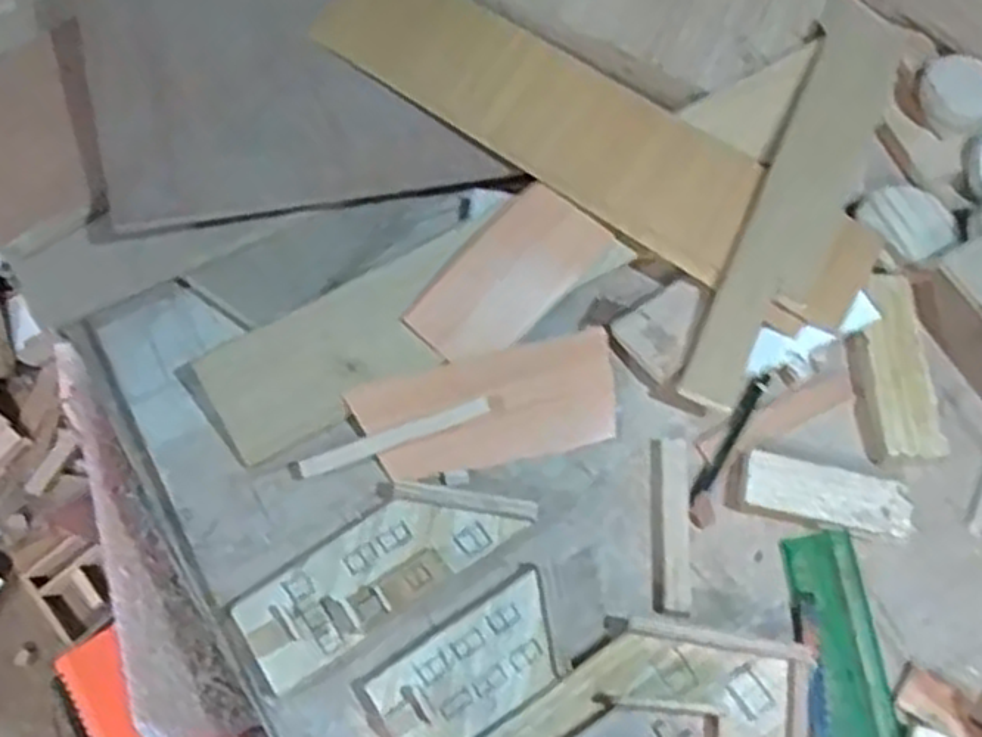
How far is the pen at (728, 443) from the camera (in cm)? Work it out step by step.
Edge pixels: (765, 372), (691, 506)
Actual size parallel to the image plane ≈ 10.9 cm
Size in the image = √((765 − 691)² + (506 − 372)²) = 153 px
Focal length ≈ 970 px
Depth = focal length × actual size / size in the image = 970 × 10.9 / 153 = 69.1 cm
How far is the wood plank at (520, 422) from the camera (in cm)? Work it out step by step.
Edge pixels: (361, 430), (612, 371)
Actual size parallel to the image plane ≈ 18.5 cm
Size in the image = √((612 − 361)² + (430 − 371)²) = 258 px
Depth = focal length × actual size / size in the image = 970 × 18.5 / 258 = 69.6 cm
